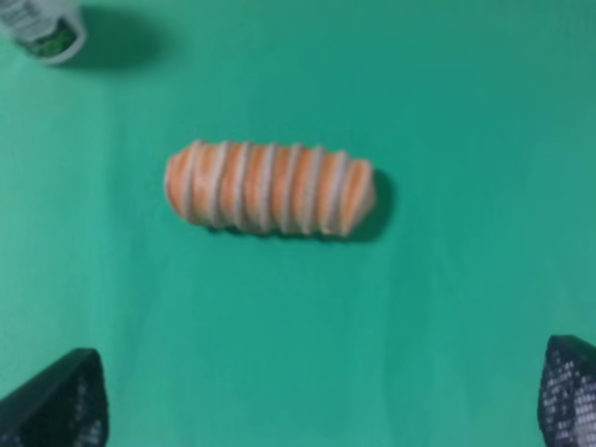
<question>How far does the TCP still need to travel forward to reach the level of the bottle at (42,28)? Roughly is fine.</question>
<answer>I'd say 35 centimetres.</answer>
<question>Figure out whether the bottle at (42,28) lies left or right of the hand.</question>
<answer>For the bottle at (42,28), it's left.</answer>
